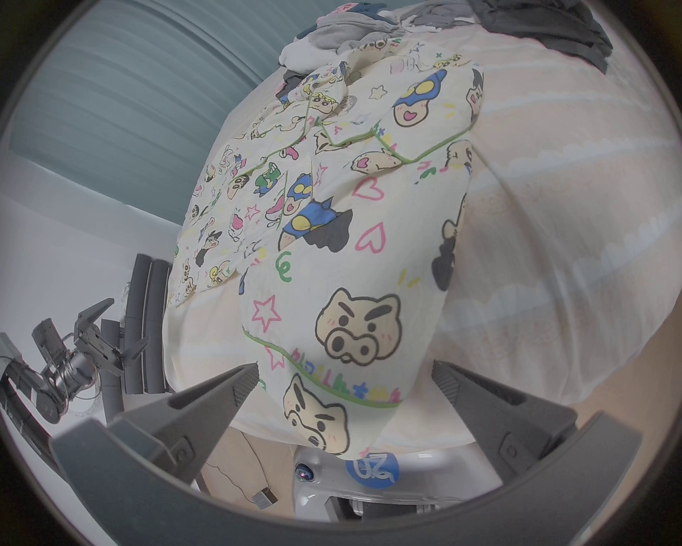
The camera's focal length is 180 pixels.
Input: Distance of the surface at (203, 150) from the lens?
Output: around 110.9 cm
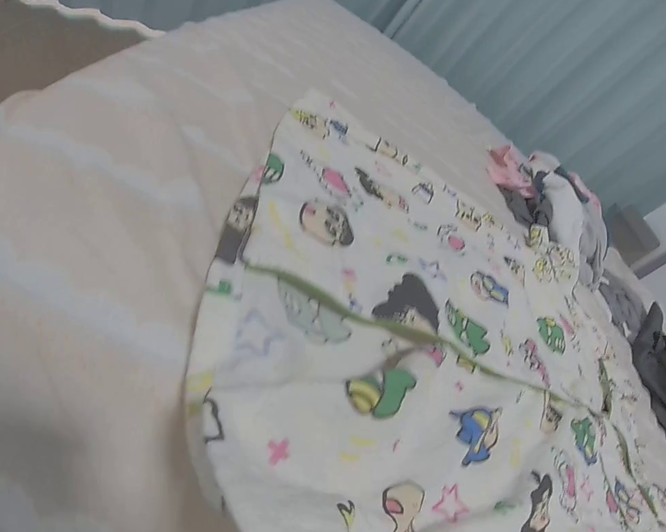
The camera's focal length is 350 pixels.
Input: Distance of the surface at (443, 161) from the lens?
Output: around 51.7 cm
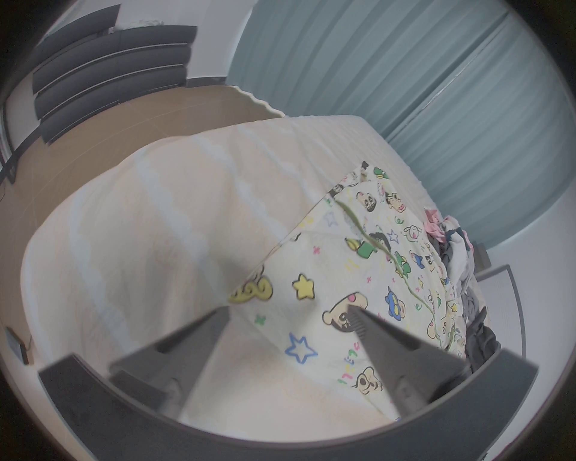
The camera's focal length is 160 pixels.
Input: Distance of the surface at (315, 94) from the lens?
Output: around 103.9 cm
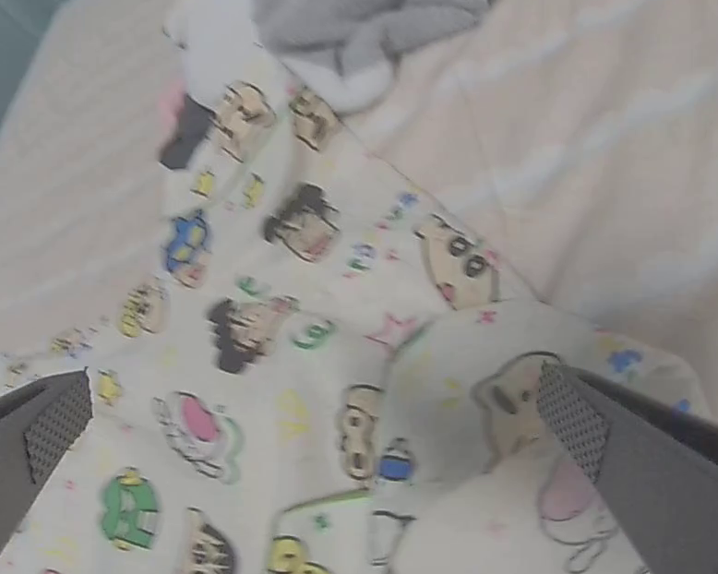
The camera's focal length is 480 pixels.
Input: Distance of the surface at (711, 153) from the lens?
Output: around 18.7 cm
